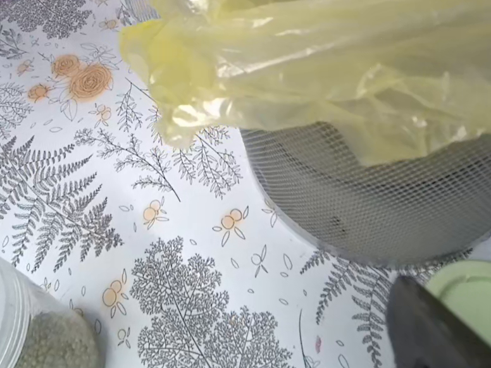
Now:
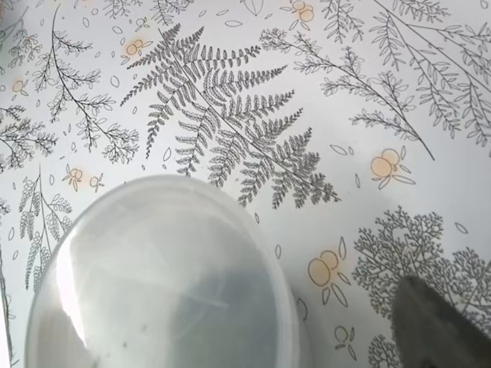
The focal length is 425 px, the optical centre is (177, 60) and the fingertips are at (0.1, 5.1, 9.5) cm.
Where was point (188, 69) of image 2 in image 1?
[22, 171]
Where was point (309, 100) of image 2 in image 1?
[106, 177]
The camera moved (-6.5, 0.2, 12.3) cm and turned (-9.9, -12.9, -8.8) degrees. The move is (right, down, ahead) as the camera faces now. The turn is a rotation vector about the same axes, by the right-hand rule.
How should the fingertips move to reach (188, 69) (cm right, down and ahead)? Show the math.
Match in image 1: (22, 171)
Lens distortion: small
Corrected for the turn = (22, 171) rotated by (9.9, 12.9, 8.8) degrees = (118, 75)
Disparity in x = 118 - 188 = -70 px
Pixels from centre = 118 - 177 = -59 px
Depth = (focal length * move right - pixels from centre * move ahead) / disparity = (425 * (-6.5) - (-59) * 12.3) / (-70) = (-2762.5 - (-725.7)) / (-70) = -2036.8 / (-70) = 29.1 cm
Right of the camera = (x - centre x) * depth / focal length = (188 - 177) * 29.1 / 425 = 0.8 cm
Down from the camera = (y - centre y) * depth / focal length = (69 - 60) * 29.1 / 425 = 0.6 cm
From the fingertips = (right, down, depth) - fingertips = (0.8, 0.6, 29.1) - (0.1, 5.1, 9.5) = (0.7, -4.5, 19.6) cm
Between the fingers? no
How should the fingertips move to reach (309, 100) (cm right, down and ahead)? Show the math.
Match in image 1: (106, 177)
Lens distortion: small
Corrected for the turn = (106, 177) rotated by (9.9, 12.9, 8.8) degrees = (192, 95)
Disparity in x = 192 - 309 = -117 px
Pixels from centre = 192 - 177 = 15 px
Depth = (focal length * move right - pixels from centre * move ahead) / disparity = (425 * (-6.5) - 15 * 12.3) / (-117) = (-2762.5 - 184.5) / (-117) = -2947 / (-117) = 25.2 cm
Right of the camera ≈ 7.7 cm
Down from the camera ≈ 2.2 cm
From the fingertips = (right, down, depth) - fingertips = (7.7, 2.2, 25.2) - (0.1, 5.1, 9.5) = (7.6, -2.9, 15.7) cm
Between the fingers? no
